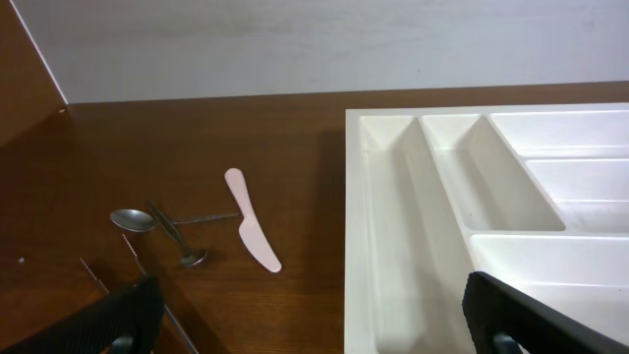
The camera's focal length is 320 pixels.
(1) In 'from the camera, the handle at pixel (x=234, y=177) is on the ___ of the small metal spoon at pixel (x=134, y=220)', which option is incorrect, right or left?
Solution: Left
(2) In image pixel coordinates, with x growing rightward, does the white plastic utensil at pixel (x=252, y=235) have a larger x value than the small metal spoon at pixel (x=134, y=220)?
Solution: Yes
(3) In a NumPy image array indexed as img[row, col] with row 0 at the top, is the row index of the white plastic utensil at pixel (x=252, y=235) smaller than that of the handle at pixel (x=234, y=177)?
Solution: No
